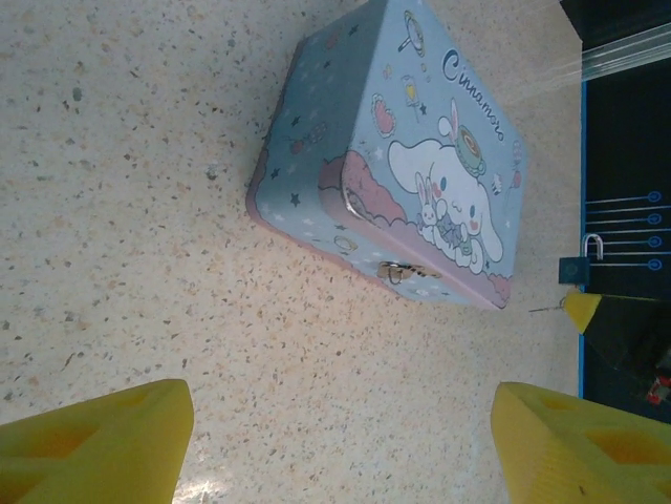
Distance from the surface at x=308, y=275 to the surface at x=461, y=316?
19.2 cm
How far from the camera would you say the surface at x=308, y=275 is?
24.9 cm
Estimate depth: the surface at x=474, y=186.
24.5 cm
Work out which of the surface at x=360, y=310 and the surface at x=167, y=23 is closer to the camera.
The surface at x=167, y=23
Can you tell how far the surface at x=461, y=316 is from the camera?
38.0 cm
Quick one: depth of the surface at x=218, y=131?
20.9 cm
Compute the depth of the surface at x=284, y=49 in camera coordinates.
24.1 cm
